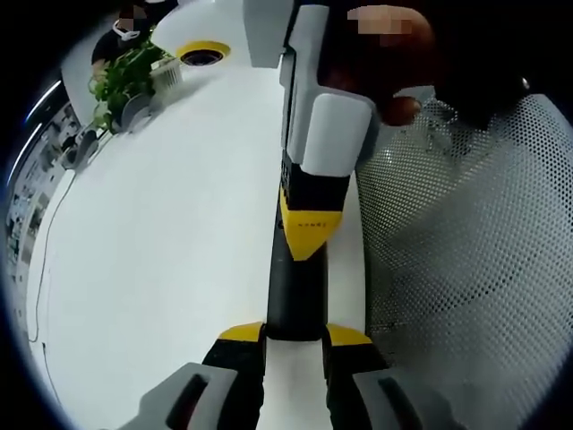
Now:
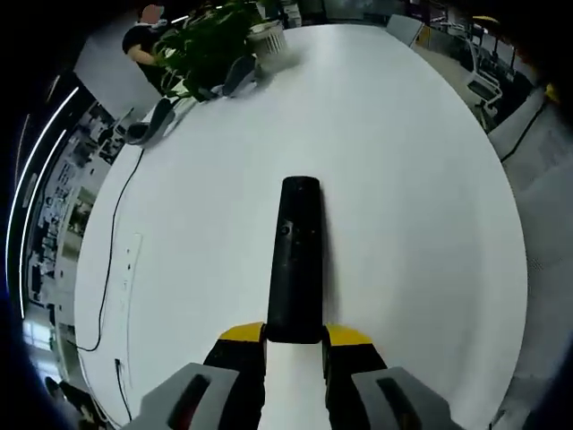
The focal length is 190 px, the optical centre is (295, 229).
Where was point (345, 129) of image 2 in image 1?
[159, 161]
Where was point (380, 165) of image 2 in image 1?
[160, 192]
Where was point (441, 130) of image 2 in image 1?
[257, 139]
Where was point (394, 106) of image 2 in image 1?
[220, 126]
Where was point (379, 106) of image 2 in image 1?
[204, 130]
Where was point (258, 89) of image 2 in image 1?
[146, 124]
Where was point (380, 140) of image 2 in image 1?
[175, 167]
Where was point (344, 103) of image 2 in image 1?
[179, 134]
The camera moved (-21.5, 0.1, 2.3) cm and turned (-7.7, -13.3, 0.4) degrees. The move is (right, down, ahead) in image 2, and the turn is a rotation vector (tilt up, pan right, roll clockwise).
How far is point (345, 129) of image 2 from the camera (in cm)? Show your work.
Same point in image 1: (159, 161)
Lens distortion: too large to triangulate
Estimated depth ≈ 21.8 cm
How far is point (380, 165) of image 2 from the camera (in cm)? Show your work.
Same point in image 1: (160, 192)
Lens distortion: too large to triangulate
Estimated depth ≈ 18.8 cm
